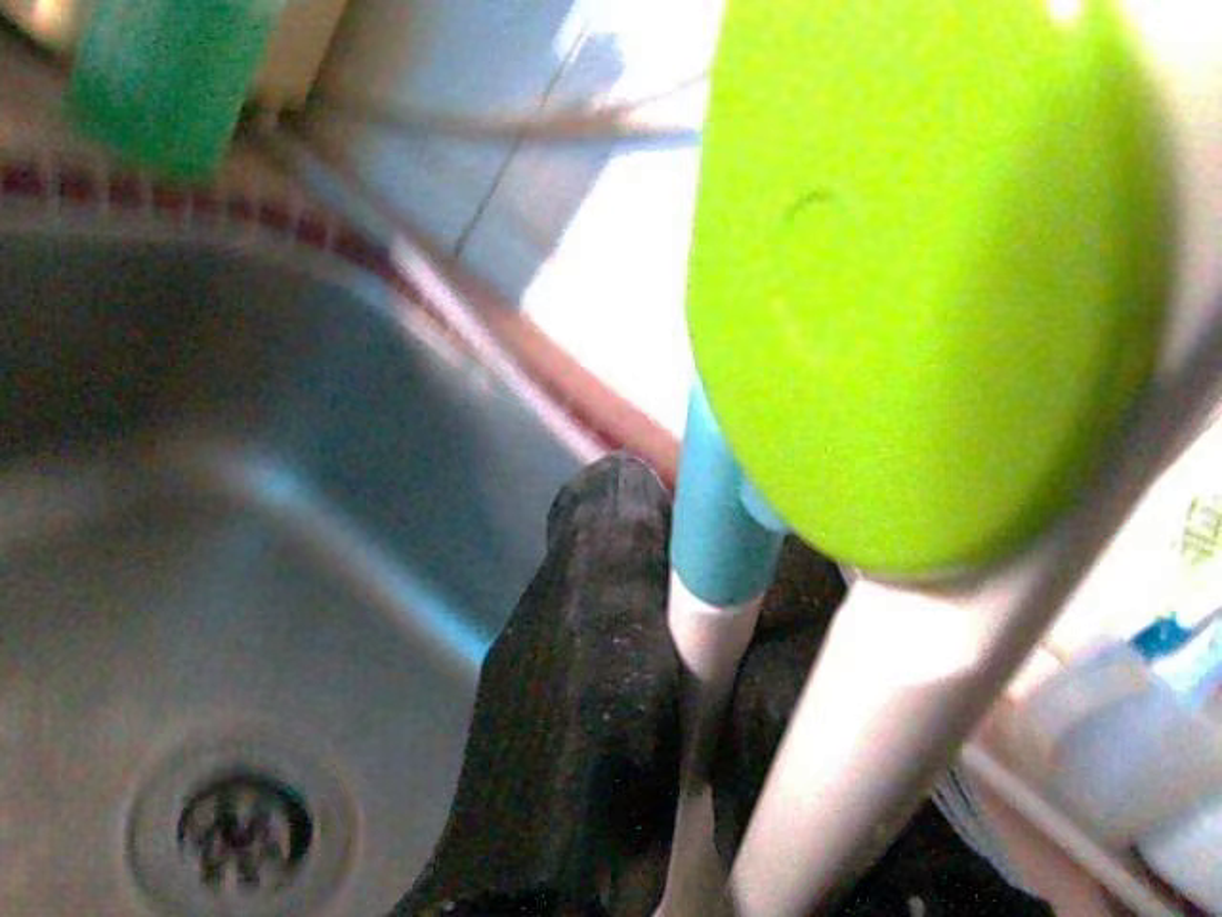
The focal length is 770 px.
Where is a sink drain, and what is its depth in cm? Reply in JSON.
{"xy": [239, 830], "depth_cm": 29.2}
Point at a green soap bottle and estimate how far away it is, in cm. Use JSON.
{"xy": [163, 71], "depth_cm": 30.4}
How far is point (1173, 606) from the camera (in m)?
0.313
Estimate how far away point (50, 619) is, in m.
0.310
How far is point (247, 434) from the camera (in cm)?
40.6
